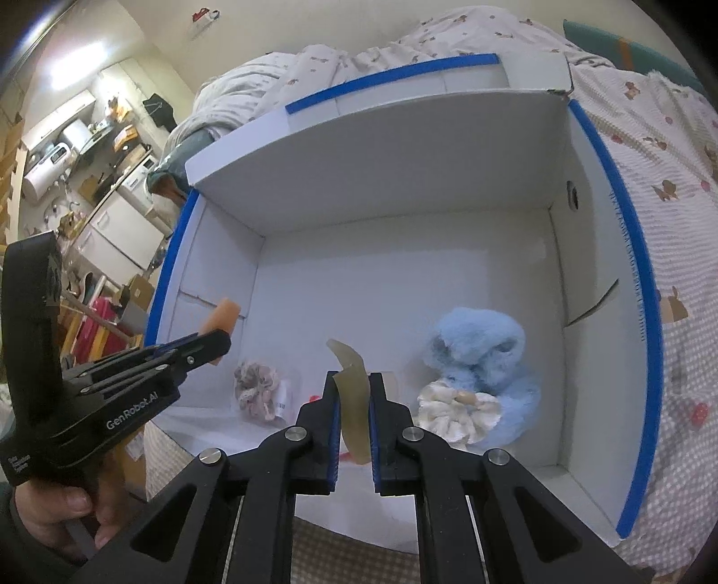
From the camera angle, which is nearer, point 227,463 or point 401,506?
point 227,463

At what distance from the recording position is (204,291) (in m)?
0.25

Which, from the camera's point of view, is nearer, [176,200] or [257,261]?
[257,261]

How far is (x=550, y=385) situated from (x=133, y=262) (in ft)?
9.28

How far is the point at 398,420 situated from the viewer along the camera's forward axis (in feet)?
0.29

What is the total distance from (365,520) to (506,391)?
0.11 meters

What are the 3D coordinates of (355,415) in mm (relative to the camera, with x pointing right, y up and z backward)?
(-1, -45, -115)

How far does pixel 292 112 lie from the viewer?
0.35 m

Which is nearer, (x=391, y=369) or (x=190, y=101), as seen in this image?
(x=391, y=369)

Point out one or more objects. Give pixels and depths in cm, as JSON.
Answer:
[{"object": "cream ruffled scrunchie", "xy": [457, 411], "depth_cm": 13.5}, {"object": "grey-pink scrunchie", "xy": [258, 389], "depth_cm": 23.5}, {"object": "soft translucent olive-tan curved strip", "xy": [352, 395], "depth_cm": 11.5}, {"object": "fluffy light-blue plush toy", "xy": [482, 355], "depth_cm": 15.1}]

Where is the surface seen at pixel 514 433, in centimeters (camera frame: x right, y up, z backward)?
(9.3, -7.2, -13.3)

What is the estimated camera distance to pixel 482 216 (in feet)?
0.71

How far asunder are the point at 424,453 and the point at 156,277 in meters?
2.58

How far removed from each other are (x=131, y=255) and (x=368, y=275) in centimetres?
266.6

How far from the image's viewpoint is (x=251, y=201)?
253 mm

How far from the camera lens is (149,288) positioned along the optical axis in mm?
1723

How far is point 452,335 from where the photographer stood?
0.513 ft

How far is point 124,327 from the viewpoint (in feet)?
4.16
